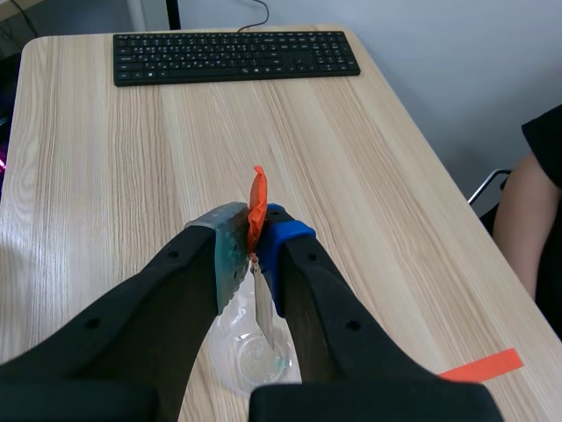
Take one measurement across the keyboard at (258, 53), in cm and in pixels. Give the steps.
True span ~ 41.4 cm
Edges: (113, 60), (350, 50)
Span in the image = sqrt((350 - 113)**2 + (60 - 50)**2) = 237 px
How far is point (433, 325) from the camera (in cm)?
39.7
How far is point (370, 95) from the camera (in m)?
0.606
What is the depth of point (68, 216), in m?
0.407
